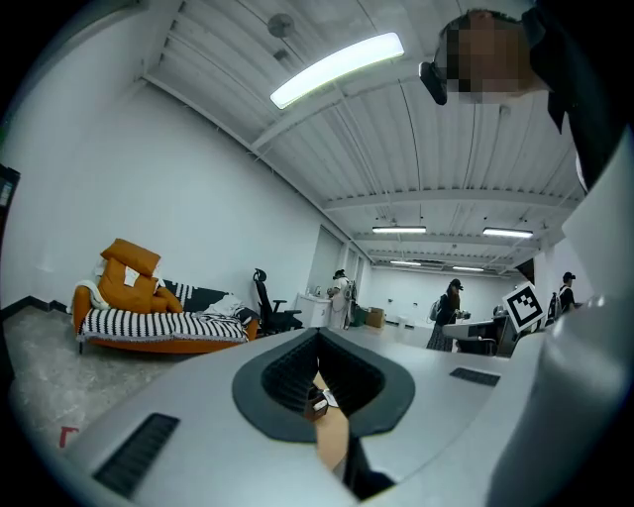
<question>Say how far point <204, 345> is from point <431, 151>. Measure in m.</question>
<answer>3.26</answer>
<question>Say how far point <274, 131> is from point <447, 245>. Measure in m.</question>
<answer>5.02</answer>
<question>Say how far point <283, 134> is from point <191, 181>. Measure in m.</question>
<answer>1.36</answer>
